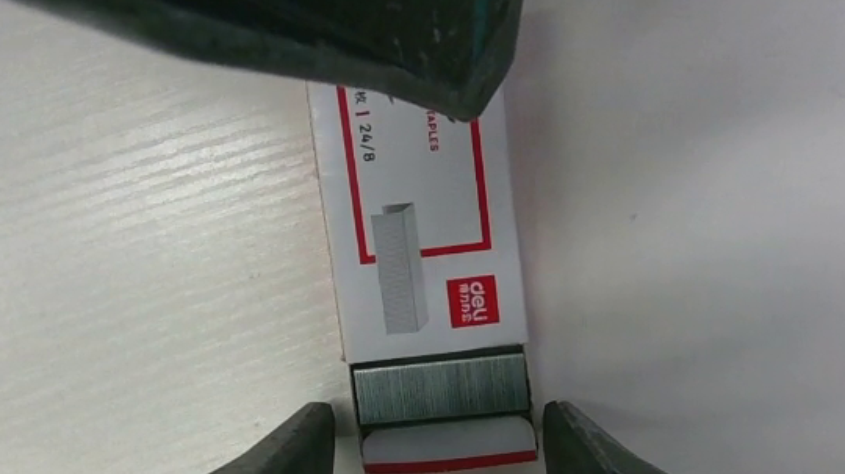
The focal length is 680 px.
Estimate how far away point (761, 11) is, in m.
0.140
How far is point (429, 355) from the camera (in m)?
0.148
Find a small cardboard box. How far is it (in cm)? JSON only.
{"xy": [426, 180], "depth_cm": 14.0}
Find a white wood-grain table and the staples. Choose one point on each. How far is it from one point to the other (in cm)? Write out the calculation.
White wood-grain table: pixel (801, 196), depth ≈ 14.5 cm
Staples: pixel (438, 388), depth ≈ 14.9 cm
Offset across the image ≈ 8.9 cm
Depth offset = 14.9 − 14.5 = 0.4 cm
Total distance = √(offset across the image² + depth offset²) = √(8.9² + 0.4²) = 8.9 cm
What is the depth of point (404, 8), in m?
0.073
